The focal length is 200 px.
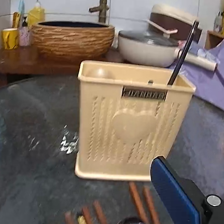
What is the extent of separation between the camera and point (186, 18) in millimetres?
947

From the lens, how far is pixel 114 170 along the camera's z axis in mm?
291

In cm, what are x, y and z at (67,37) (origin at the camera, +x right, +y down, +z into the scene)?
(-16.1, -28.2, 72.3)

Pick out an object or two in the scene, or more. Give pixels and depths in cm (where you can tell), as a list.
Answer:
- black utensil handle (183, 52): 28.1 cm
- round glass table (18, 130)
- cream pot (148, 44): 76.2 cm
- woven basin (72, 39): 72.9 cm
- cream utensil basket (132, 122): 24.5 cm

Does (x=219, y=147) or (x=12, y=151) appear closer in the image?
(x=12, y=151)

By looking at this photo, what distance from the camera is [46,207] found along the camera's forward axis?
0.766ft

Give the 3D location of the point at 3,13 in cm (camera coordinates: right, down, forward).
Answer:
(-56.2, -53.3, 87.6)

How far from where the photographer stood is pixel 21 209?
221mm

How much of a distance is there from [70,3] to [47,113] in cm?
86.2

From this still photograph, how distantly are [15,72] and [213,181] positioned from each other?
0.747m

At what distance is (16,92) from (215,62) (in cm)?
77.2

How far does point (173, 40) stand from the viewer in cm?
87.0

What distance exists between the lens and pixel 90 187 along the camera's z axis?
0.278m

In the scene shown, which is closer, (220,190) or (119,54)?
(220,190)

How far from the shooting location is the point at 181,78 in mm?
270

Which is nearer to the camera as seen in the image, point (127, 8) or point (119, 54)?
point (119, 54)

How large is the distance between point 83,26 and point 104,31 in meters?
0.294

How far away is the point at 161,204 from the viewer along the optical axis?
10.50 inches
